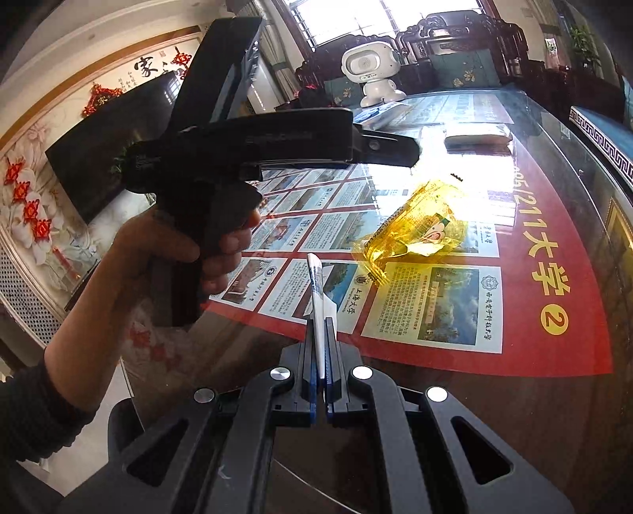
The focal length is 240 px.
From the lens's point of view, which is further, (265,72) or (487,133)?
(265,72)

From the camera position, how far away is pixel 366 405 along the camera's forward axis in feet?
0.23

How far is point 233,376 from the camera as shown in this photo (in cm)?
17.5

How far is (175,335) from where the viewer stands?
246mm

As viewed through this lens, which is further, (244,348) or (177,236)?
(244,348)

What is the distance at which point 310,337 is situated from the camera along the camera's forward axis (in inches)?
4.21

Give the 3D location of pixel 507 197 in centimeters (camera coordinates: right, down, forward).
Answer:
(20.0, -7.1, 18.7)

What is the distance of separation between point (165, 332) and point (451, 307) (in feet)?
1.02

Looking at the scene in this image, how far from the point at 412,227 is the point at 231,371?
18.1cm

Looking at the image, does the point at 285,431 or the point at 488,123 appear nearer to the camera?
the point at 285,431

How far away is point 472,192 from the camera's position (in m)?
0.22

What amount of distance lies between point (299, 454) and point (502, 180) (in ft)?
1.07

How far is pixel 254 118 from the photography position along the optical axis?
0.285 feet

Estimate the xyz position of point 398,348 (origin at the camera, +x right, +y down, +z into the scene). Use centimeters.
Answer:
(5.3, 5.2, 14.1)

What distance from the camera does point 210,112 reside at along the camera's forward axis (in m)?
0.10

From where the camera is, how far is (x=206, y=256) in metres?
0.14

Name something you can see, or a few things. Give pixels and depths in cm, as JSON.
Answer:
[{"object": "thin white paper strip", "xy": [319, 293], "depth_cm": 11.9}]

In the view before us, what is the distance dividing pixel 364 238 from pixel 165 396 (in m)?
0.26
